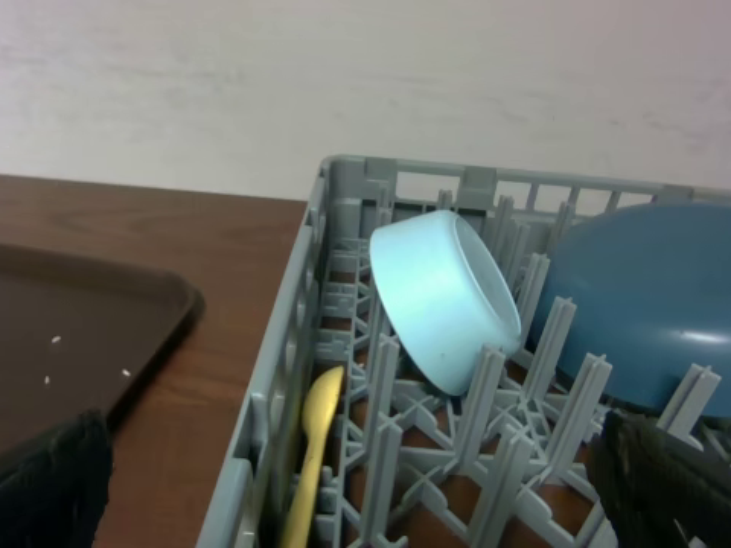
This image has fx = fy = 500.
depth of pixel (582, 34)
20.3 in
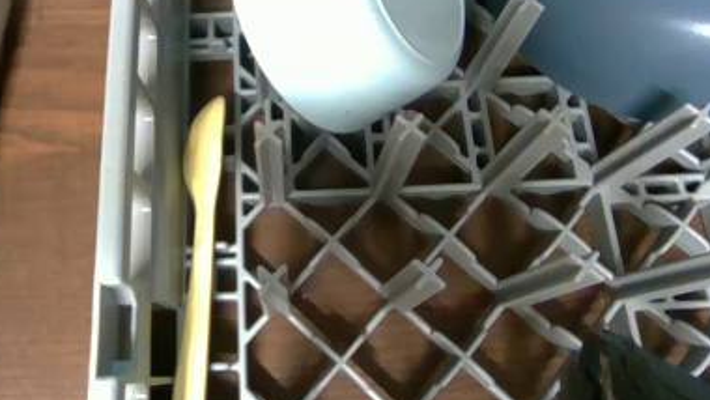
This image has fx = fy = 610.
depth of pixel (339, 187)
11.9 in
